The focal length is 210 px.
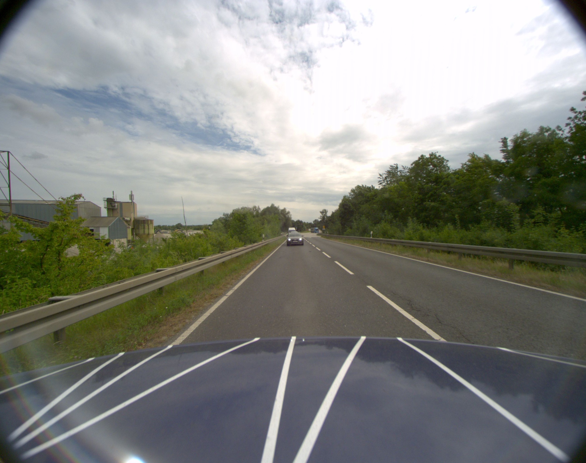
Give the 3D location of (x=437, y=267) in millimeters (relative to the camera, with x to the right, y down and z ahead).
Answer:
(5741, 1338, 8256)

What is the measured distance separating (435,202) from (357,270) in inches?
792

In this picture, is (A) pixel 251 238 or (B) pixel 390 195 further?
(B) pixel 390 195

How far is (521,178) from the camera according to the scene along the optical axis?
15400 millimetres

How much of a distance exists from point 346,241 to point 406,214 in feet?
36.9

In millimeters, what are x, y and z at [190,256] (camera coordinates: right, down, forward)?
(-4776, 1043, 9492)

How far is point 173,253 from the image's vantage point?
973 centimetres

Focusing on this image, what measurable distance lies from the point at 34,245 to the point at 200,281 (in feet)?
11.2

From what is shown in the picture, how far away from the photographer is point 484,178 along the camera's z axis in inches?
747

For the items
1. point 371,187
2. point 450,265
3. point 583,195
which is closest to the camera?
point 450,265

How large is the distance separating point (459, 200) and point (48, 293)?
2968 centimetres

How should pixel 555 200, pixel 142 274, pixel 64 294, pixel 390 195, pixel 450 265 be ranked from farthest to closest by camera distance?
pixel 390 195, pixel 555 200, pixel 450 265, pixel 142 274, pixel 64 294

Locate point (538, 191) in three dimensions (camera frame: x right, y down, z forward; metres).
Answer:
(17.15, -2.99, 14.44)

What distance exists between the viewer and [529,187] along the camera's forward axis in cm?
1449

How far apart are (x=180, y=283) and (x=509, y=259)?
9.22 m

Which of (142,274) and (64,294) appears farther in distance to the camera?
(142,274)

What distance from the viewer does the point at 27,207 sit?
5776 cm

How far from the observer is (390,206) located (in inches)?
1158

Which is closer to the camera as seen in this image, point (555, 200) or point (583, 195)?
point (583, 195)

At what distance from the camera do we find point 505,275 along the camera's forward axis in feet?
20.2

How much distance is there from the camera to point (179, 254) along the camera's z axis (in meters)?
9.58

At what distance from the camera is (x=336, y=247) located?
63.3 feet

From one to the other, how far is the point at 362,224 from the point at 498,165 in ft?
48.0
